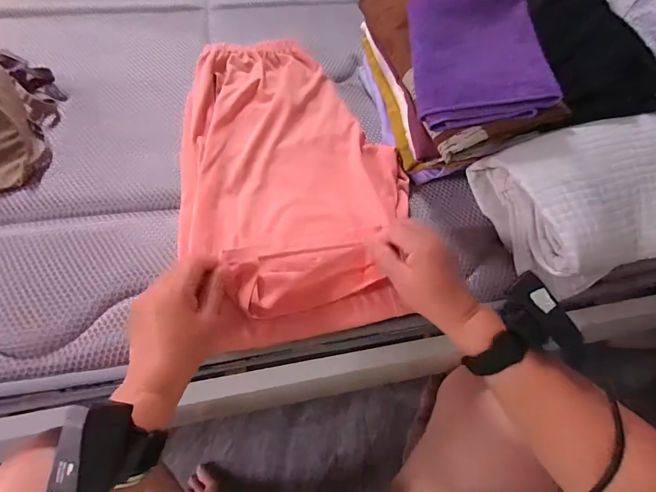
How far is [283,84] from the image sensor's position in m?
0.518

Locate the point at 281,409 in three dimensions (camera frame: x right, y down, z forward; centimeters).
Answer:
(-10.0, 36.0, 80.1)

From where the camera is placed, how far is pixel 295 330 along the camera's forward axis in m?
0.385

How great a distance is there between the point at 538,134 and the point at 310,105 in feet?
0.963

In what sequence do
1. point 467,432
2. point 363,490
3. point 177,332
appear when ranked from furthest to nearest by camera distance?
1. point 363,490
2. point 467,432
3. point 177,332

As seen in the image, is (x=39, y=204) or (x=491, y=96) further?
(x=39, y=204)

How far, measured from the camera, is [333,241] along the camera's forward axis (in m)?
0.410

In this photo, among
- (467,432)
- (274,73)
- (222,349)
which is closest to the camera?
(222,349)

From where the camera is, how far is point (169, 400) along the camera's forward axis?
295 mm

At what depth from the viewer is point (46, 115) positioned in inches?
19.76

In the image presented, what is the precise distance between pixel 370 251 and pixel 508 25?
291 millimetres

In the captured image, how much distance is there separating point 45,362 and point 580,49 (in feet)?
2.270

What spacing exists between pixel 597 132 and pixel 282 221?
1.187 ft

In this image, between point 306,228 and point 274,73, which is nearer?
point 306,228

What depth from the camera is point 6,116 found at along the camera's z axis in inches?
17.85

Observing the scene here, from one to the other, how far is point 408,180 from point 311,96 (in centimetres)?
19.3

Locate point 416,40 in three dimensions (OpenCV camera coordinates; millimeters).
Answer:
(100, -231, 397)

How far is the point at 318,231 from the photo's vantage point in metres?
0.421

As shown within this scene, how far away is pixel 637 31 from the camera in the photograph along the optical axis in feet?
1.310

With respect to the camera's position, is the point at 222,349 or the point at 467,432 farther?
the point at 467,432

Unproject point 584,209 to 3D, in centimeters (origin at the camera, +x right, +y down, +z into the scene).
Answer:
(25.3, -3.7, 34.6)

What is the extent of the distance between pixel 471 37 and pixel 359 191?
208 mm

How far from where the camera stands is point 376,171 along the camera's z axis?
18.08 inches
